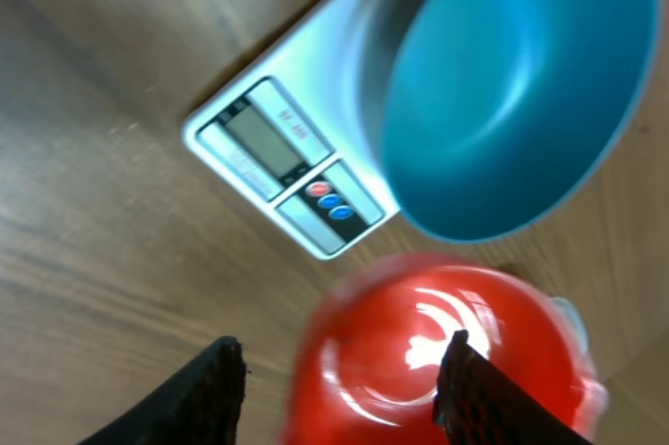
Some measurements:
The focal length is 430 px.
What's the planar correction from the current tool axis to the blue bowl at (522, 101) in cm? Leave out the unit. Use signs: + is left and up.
(-11, 1)
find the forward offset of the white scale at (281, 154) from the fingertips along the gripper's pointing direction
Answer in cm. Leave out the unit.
18
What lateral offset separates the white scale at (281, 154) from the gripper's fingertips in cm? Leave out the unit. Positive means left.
4
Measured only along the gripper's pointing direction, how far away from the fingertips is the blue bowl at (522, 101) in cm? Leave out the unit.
22
